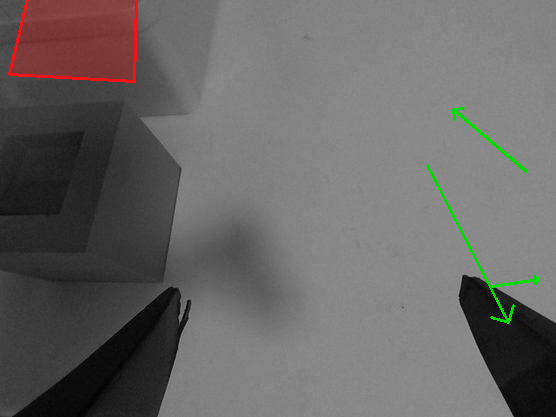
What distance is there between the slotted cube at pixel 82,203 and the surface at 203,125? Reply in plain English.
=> I'd say 5.5 in.
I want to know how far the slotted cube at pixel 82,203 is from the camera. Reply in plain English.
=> It's roughly 7.0 in from the lens.
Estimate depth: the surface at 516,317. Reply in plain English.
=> Looks like 3.1 in.
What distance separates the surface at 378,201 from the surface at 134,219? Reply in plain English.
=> roughly 6.4 in
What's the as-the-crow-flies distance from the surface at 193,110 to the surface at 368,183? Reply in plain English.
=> 6.3 in or so.
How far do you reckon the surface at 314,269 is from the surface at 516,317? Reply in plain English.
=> Around 6.1 in, point to point.
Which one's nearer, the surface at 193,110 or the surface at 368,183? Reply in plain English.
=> The surface at 368,183.
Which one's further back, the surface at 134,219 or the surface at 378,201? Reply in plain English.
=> The surface at 378,201 is deeper.
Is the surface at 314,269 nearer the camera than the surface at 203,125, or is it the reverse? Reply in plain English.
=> The surface at 314,269 is nearer the lens.
